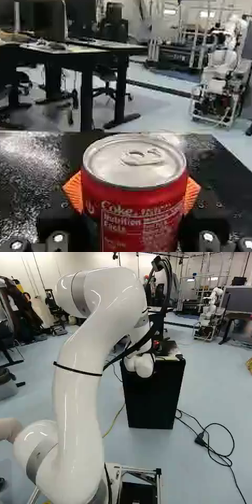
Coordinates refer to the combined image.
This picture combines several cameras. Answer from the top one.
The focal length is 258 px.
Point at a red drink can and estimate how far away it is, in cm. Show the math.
Pixel: (135, 241)
Endpoints: (91, 229), (177, 229)
Apparent size = 177 - 91 = 86 px
True size ~ 4.5 cm
Distance from the camera = focal length * true size / apparent size = 258 * 4.5 / 86 = 13.5 cm
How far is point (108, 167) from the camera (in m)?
0.132
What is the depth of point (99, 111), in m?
3.037
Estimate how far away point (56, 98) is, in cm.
331.7
